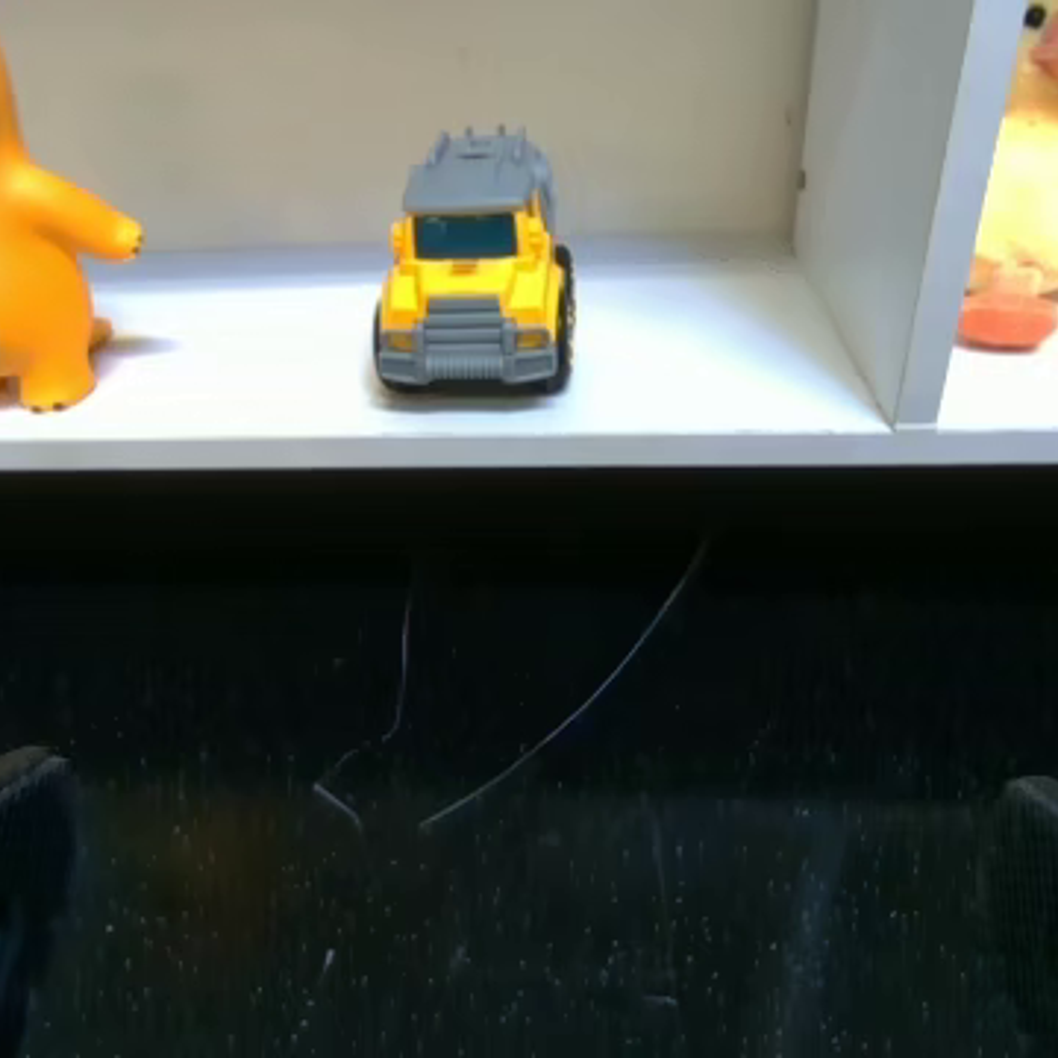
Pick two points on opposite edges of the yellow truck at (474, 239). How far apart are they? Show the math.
True size ~ 8.0 cm
Edges: (474, 136), (474, 386)
Apparent size = 386 - 136 = 250 px
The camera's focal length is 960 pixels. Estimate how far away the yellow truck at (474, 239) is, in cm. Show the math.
Distance = focal length * true size / apparent size = 960 * 8.0 / 250 = 30.7 cm
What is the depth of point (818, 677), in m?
0.329
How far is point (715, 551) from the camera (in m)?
0.395
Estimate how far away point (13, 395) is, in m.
0.345
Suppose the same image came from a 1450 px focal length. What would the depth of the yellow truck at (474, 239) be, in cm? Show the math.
Distance = focal length * true size / apparent size = 1450 * 8.0 / 250 = 46.4 cm
